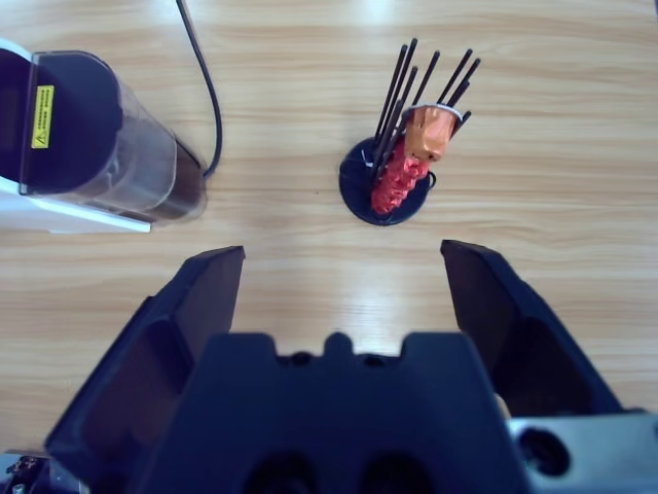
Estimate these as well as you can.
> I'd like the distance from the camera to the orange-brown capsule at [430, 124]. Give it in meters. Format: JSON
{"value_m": 0.177}
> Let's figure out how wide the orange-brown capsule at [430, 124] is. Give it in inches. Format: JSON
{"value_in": 1.1}
